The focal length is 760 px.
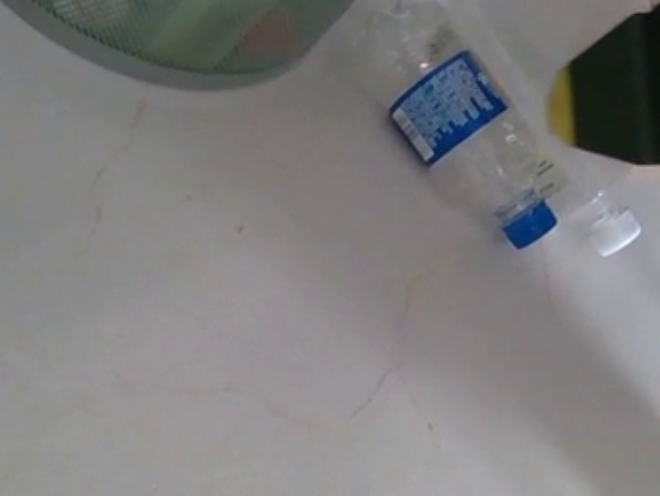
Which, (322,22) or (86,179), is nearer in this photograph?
(86,179)

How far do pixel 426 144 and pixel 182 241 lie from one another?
0.494 ft

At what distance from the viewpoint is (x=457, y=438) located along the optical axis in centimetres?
38.8

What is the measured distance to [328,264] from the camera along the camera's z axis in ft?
1.296

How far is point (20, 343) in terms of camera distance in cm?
31.3

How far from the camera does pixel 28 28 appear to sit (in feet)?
1.225

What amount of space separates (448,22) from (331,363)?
0.216 metres

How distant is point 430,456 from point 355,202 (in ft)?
0.463

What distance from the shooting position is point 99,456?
1.011 feet

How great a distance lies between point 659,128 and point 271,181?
0.195m

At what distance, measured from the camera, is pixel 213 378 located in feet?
1.124

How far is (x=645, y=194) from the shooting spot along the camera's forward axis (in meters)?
0.553

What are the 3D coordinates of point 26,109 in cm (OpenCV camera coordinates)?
(-13.4, -6.1, 35.6)

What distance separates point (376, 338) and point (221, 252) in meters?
0.089

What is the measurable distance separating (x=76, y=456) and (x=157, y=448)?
0.103 ft

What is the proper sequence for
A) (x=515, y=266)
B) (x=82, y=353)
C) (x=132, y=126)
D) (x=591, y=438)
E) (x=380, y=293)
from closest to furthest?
(x=82, y=353) < (x=132, y=126) < (x=380, y=293) < (x=591, y=438) < (x=515, y=266)

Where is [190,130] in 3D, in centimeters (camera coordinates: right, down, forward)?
(-6.9, -5.8, 39.1)

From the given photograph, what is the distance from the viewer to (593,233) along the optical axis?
471mm

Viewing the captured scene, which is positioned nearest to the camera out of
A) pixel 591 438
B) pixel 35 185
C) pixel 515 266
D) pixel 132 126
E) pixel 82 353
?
pixel 82 353

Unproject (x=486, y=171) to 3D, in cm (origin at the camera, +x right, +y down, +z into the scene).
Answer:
(9.0, -4.3, 42.9)

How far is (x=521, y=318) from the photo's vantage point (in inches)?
17.43

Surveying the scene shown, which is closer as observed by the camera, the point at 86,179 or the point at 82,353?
the point at 82,353
